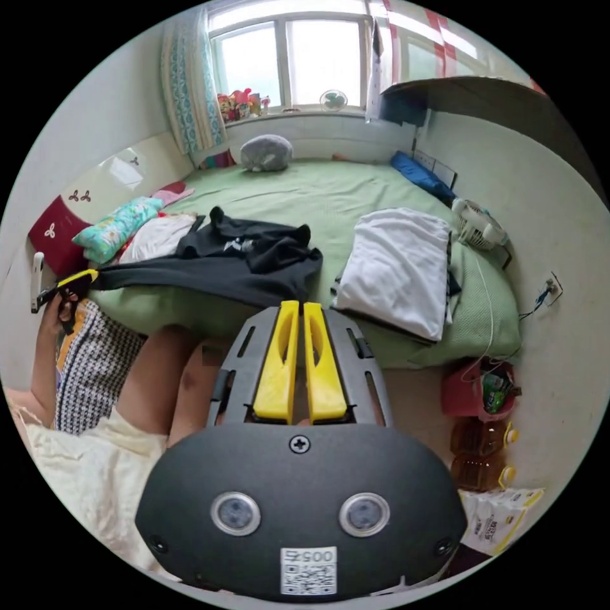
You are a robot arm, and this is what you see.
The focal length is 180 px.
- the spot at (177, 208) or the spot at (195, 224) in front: spot at (195, 224)
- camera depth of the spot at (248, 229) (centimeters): 56.5
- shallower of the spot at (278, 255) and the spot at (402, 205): spot at (278, 255)
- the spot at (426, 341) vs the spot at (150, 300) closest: spot at (426, 341)
